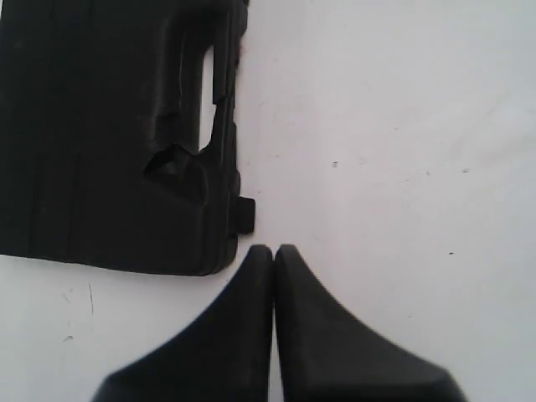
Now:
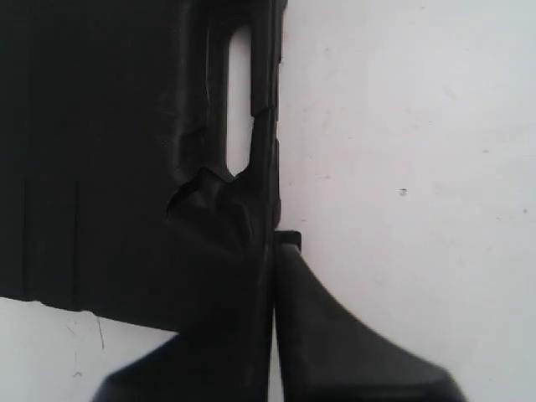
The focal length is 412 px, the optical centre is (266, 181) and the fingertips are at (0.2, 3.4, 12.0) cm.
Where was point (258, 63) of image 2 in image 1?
[218, 61]
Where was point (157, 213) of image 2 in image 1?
[135, 174]
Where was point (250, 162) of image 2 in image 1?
[212, 139]
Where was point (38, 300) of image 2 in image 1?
[39, 255]
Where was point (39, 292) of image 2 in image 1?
[41, 249]
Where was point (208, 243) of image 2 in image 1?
[175, 198]
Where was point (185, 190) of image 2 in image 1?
[160, 160]
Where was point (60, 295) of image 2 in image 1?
[57, 248]
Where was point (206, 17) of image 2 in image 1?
[180, 29]
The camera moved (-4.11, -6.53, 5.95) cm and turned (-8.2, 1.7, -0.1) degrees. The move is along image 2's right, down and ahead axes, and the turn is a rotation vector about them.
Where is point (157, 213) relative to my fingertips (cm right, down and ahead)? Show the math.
In image 1: (135, 174)
Lens distortion: small
Corrected for the turn = (135, 174) rotated by (8.2, -1.7, 0.1) degrees = (120, 114)
Disparity in y = 114 - 213 = -99 px
Pixels from centre = 114 - 181 = -67 px
Depth = (focal length * move down - pixels from centre * move ahead) / disparity = (412 * (-6.53) - (-67) * 5.95) / (-99) = (-2690.36 - (-398.65)) / (-99) = -2291.71 / (-99) = 23.1 cm
Right of the camera = (x - centre x) * depth / focal length = (157 - 266) * 23.1 / 412 = -6.1 cm
Down from the camera = (y - centre y) * depth / focal length = (213 - 181) * 23.1 / 412 = 1.8 cm
From the fingertips = (right, down, depth) - fingertips = (-6.1, 1.8, 23.1) - (0.2, 3.4, 12.0) = (-6.3, -1.6, 11.1) cm
Between the fingers? no
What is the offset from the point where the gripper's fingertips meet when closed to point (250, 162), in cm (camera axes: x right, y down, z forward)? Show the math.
In image 1: (212, 139)
Lens distortion: small
Corrected for the turn = (212, 139) rotated by (8.2, -1.7, 0.1) degrees = (198, 78)
Disparity in y = 78 - 162 = -84 px
Pixels from centre = 78 - 181 = -103 px
Depth = (focal length * move down - pixels from centre * move ahead) / disparity = (412 * (-6.53) - (-103) * 5.95) / (-84) = (-2690.36 - (-612.85)) / (-84) = -2077.51 / (-84) = 24.7 cm
Right of the camera = (x - centre x) * depth / focal length = (250 - 266) * 24.7 / 412 = -1.0 cm
Down from the camera = (y - centre y) * depth / focal length = (162 - 181) * 24.7 / 412 = -1.1 cm
From the fingertips = (right, down, depth) - fingertips = (-1.0, -1.1, 24.7) - (0.2, 3.4, 12.0) = (-1.2, -4.5, 12.7) cm
Between the fingers? no
